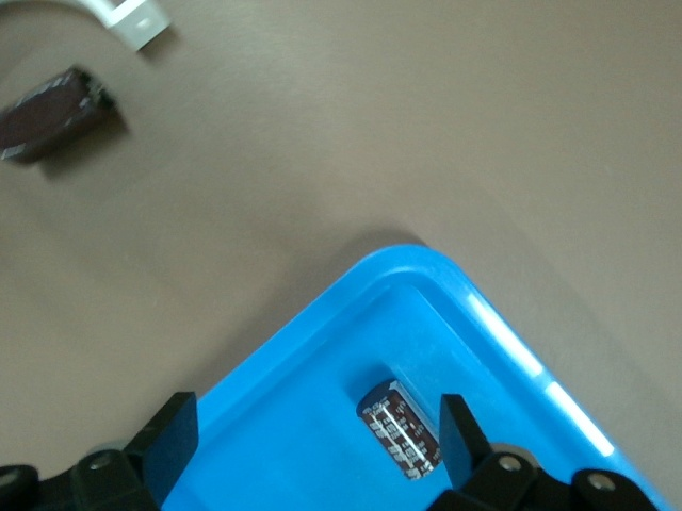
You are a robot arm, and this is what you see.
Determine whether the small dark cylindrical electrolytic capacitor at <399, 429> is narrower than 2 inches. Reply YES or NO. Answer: YES.
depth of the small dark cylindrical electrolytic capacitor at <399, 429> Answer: 0.223 metres or so.
